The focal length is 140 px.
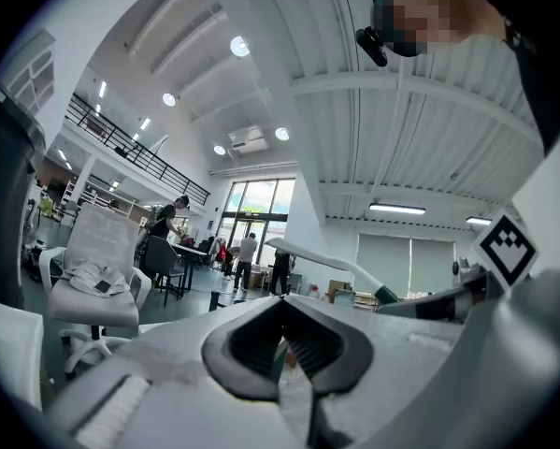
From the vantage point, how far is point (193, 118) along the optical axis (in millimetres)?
4524

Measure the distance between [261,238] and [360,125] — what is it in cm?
446.9

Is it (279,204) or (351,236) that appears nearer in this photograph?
(351,236)

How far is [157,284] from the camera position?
160.8 centimetres

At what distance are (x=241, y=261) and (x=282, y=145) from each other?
4.577 meters

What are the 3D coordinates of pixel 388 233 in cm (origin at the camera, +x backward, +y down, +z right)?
(-360.6, 26.3, 322.8)

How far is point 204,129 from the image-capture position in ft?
16.249

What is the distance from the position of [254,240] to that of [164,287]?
2200 millimetres

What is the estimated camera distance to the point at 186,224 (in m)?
6.044

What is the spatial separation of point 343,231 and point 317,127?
324.5cm

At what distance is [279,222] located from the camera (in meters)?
5.111

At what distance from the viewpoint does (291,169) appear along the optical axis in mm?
5254

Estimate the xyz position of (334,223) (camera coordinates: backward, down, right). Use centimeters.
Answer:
(-422.9, -4.4, 168.7)

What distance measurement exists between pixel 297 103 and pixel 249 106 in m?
4.114

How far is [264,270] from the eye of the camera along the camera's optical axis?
4080 mm

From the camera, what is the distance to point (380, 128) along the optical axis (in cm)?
129.4

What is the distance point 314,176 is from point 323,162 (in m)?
0.275

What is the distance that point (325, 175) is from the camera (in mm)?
2471

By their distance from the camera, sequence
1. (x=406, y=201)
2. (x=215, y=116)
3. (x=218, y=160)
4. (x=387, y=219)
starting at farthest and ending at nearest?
(x=218, y=160) > (x=215, y=116) > (x=387, y=219) > (x=406, y=201)

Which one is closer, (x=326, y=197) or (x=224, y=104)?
(x=326, y=197)

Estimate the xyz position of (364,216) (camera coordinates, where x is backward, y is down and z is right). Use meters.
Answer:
(-3.675, -0.227, 2.394)

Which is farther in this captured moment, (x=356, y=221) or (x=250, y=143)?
(x=250, y=143)

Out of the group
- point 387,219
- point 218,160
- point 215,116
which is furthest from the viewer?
point 218,160
